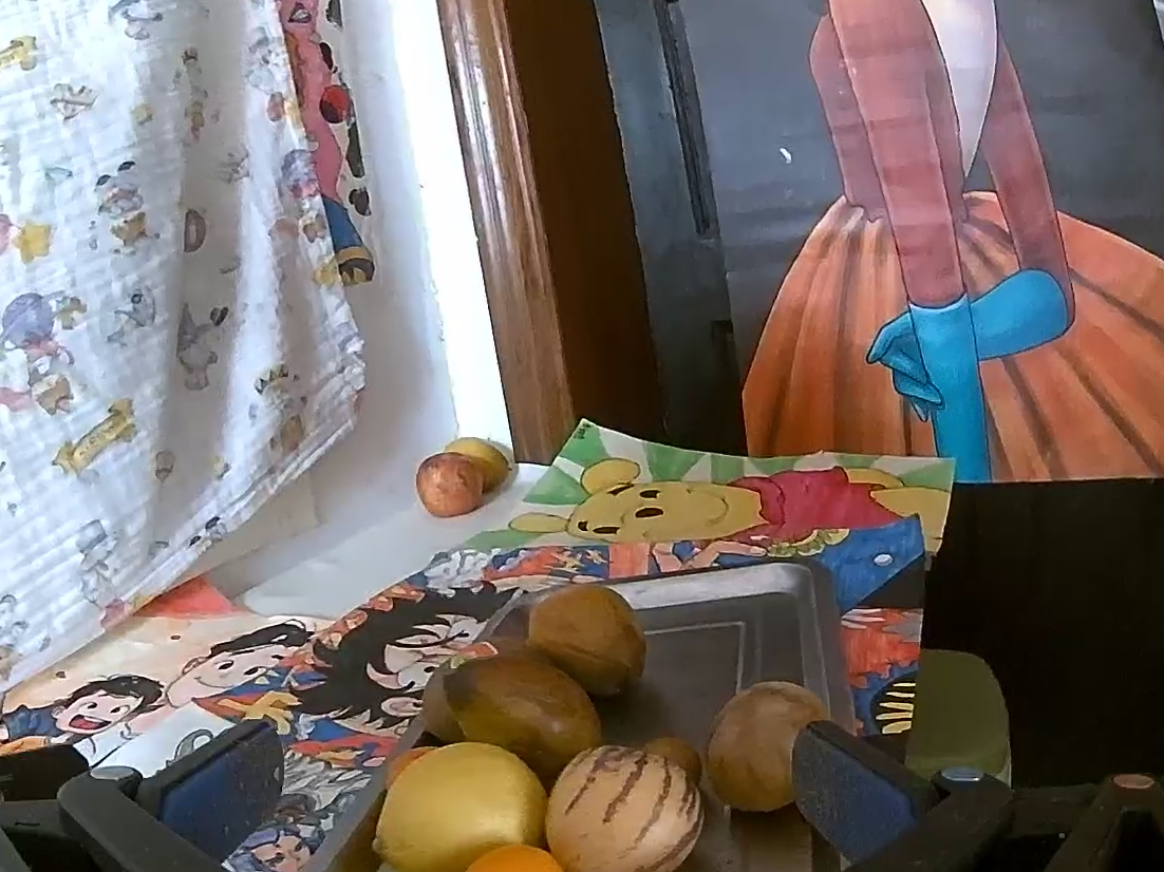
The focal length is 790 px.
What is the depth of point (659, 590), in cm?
46.5
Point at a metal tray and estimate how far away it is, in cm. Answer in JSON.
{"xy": [751, 645], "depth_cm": 39.4}
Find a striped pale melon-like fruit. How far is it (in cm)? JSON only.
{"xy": [624, 819], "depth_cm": 23.6}
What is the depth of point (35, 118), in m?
0.40
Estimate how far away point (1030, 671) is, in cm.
88.3
